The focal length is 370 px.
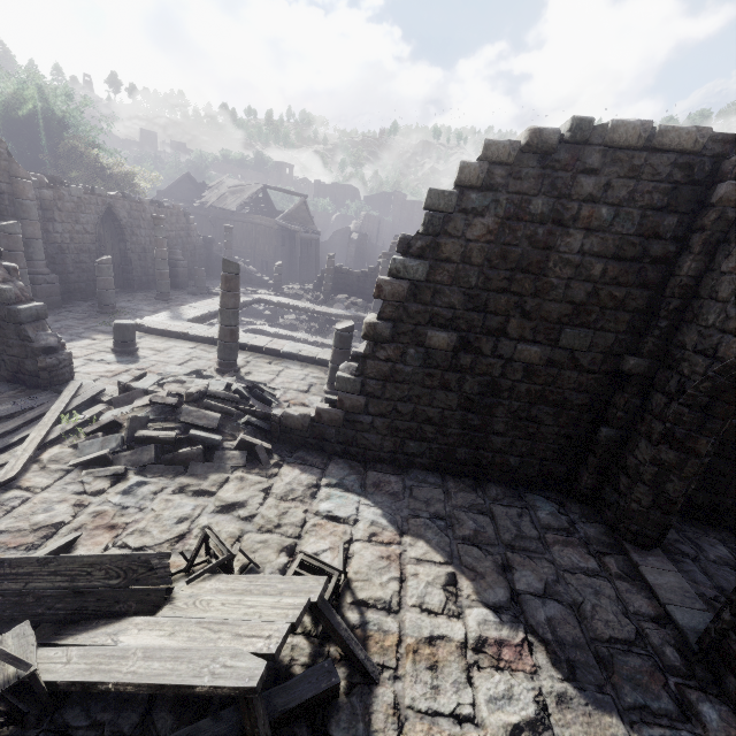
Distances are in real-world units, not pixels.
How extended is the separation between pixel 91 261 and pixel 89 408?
12.2 metres

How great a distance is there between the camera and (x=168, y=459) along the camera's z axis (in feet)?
22.7

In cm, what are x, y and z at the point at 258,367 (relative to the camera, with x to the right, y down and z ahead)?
(-363, -2, 1217)

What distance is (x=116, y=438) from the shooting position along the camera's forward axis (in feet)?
22.9

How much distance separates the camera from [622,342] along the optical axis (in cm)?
681

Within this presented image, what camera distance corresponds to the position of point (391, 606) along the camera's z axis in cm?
504

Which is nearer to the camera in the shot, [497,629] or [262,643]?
[262,643]

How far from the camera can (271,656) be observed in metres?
3.30

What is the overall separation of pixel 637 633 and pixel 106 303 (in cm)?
1851

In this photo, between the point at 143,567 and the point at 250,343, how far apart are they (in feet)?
31.6

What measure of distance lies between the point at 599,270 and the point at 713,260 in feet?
5.07

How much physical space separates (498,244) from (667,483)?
4903 millimetres

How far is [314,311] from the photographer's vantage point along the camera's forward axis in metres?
21.5

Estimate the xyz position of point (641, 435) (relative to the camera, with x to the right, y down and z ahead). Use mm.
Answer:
(4934, 1215, 6648)

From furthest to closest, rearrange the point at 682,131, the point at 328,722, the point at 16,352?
the point at 16,352, the point at 682,131, the point at 328,722

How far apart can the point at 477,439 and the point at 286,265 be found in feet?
106

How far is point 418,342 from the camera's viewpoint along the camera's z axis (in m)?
7.30

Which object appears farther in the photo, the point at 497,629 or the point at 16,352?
the point at 16,352

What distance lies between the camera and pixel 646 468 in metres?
6.27

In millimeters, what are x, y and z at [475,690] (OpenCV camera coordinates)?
(1232, 3695, 4215)

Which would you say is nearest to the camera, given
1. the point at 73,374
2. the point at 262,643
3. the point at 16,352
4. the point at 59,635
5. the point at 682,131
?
the point at 262,643

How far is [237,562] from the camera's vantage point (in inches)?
208

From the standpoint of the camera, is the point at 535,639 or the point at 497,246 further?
the point at 497,246
